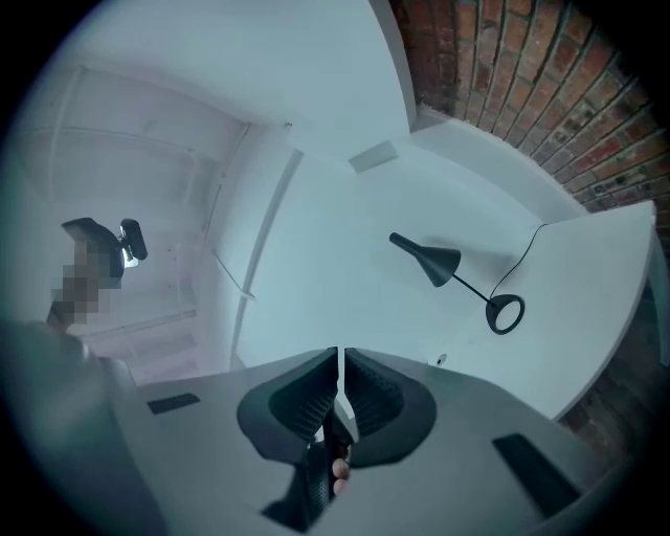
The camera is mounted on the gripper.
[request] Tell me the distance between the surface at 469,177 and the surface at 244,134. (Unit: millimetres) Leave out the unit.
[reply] 1755
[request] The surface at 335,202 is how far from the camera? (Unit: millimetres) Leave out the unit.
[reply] 811
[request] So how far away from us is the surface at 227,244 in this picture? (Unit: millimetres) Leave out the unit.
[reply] 1260
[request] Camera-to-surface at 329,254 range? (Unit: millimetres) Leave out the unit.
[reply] 854
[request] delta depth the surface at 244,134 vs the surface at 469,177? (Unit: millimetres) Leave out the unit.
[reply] 616
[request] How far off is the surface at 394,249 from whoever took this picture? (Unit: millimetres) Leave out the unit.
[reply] 700
